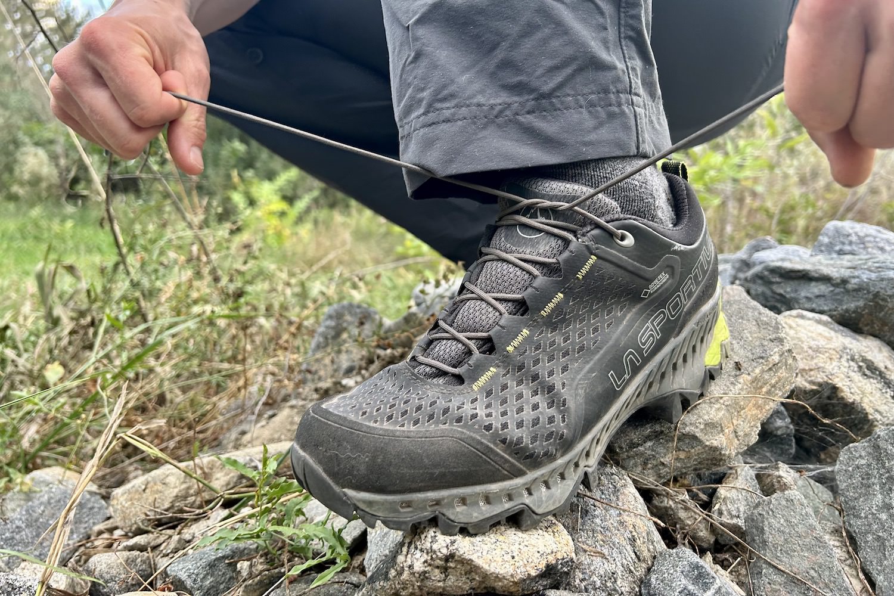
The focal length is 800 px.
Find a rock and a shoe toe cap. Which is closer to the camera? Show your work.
Rock: pixel (722, 400), depth ≈ 43.2 cm
Shoe toe cap: pixel (385, 456), depth ≈ 33.7 cm
Compare the depths: 33.7 < 43.2
Answer: shoe toe cap
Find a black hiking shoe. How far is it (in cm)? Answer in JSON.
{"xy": [524, 370], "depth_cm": 36.6}
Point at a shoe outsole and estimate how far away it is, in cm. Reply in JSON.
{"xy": [548, 480], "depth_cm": 35.3}
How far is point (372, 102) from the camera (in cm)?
56.8
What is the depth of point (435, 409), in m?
0.351
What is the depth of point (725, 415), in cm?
42.6
